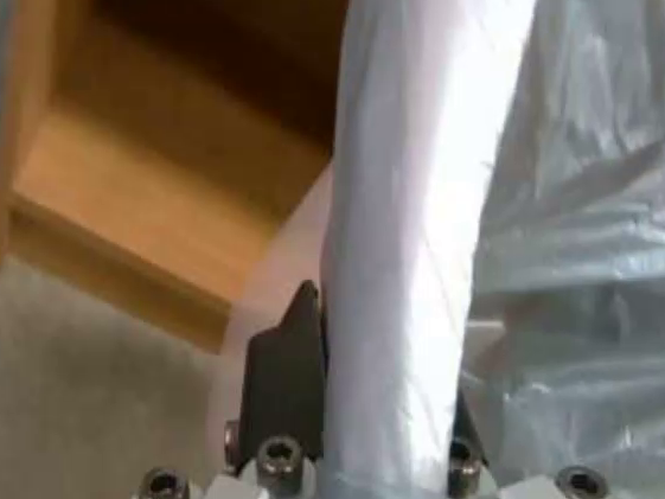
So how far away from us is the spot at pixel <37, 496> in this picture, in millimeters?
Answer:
363 millimeters.
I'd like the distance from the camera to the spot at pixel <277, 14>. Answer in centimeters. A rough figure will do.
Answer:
64 centimeters.
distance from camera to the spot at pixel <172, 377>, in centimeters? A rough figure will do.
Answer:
46 centimeters.
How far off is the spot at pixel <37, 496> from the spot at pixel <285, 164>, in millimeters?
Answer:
310 millimeters.
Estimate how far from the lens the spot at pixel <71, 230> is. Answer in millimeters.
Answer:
407 millimeters.
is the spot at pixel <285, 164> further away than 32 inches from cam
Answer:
No.
